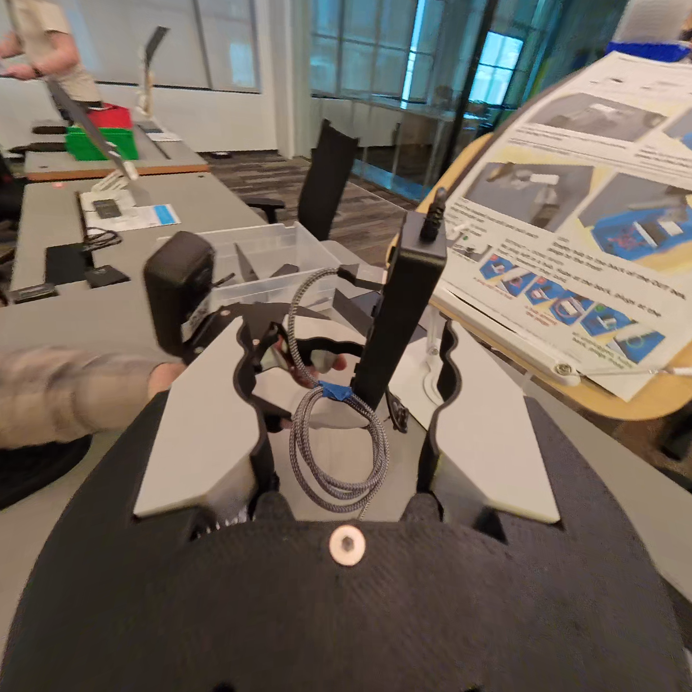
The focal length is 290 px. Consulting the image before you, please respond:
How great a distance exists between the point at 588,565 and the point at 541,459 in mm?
22

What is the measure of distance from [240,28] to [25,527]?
5.684 m

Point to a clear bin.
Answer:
[263, 242]

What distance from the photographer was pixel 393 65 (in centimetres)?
494.0

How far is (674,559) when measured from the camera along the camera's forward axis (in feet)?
1.042

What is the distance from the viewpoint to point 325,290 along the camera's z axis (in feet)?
1.818

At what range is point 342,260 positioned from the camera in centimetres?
75.6

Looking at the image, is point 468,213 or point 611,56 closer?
point 468,213

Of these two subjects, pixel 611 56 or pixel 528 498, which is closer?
pixel 528 498

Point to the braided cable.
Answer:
(337, 456)

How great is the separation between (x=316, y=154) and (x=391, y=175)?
335.6 centimetres

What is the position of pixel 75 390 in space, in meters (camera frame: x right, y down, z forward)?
(-0.263, 0.043, 0.282)

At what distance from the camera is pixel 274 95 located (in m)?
4.410

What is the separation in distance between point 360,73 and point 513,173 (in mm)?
6110

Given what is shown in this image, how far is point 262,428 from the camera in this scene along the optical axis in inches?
2.97

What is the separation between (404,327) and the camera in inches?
6.04

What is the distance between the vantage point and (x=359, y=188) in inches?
153.21

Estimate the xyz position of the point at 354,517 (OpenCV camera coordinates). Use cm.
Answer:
(1.0, 19.0, 32.2)

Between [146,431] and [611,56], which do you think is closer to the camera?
[146,431]
